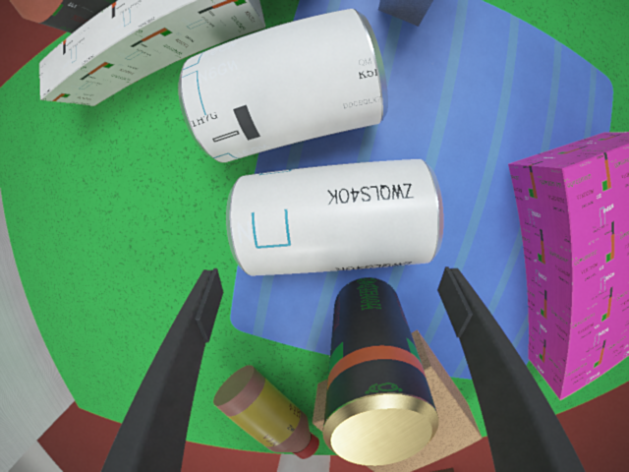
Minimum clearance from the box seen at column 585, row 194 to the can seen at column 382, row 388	11.9cm
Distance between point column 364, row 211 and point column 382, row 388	8.7cm
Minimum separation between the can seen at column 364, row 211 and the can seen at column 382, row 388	2.1cm
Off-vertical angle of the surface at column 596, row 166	90 deg
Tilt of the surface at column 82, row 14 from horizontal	90 deg
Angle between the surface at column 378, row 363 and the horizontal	90 deg
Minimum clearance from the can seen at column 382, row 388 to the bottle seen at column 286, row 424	8.6cm
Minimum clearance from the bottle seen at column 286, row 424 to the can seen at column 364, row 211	10.2cm
